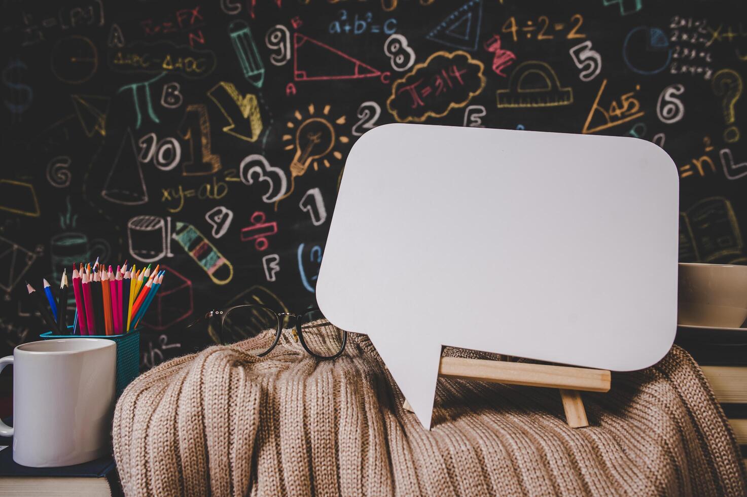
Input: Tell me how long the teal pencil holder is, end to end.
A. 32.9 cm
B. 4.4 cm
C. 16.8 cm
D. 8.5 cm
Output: D
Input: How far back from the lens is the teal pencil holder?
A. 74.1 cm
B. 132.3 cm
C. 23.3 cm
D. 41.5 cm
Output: D
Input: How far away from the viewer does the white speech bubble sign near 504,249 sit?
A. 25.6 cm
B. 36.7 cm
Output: B
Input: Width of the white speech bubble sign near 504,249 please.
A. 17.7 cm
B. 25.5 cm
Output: B
